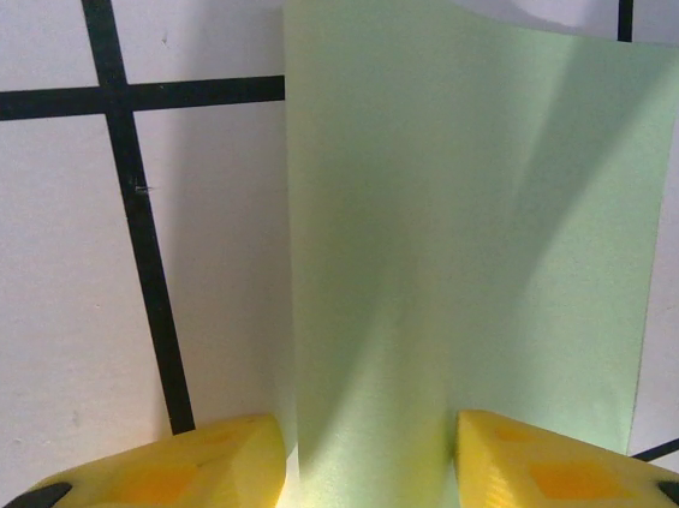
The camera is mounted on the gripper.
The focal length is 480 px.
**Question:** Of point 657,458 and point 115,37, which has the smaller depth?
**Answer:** point 115,37

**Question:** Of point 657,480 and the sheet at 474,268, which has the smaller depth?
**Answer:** point 657,480

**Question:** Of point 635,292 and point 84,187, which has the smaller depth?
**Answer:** point 84,187

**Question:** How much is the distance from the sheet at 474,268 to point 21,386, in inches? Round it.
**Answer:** 3

